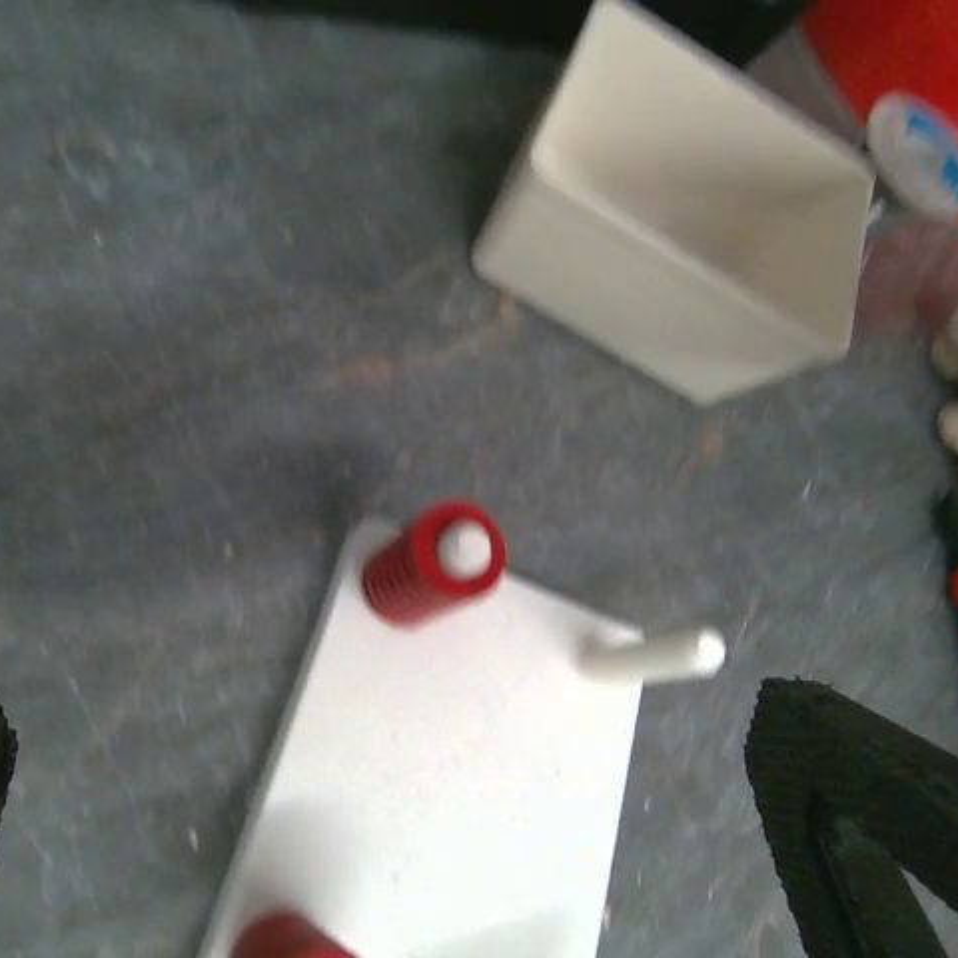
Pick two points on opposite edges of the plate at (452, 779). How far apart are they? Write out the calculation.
Physical size: about 12.3 cm
Edges: (285, 713), (615, 831)
Size in the image = sqrt((615 - 285)^2 + (831 - 713)^2) = 350 px
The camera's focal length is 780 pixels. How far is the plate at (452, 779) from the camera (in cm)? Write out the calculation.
Distance = focal length * physical size / size in the image = 780 * 12.3 / 350 = 27.4 cm
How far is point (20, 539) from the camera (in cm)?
25.5
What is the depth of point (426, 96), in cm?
37.9
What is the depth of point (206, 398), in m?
0.292
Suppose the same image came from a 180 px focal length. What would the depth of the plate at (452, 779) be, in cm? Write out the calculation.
Distance = focal length * physical size / size in the image = 180 * 12.3 / 350 = 6.3 cm
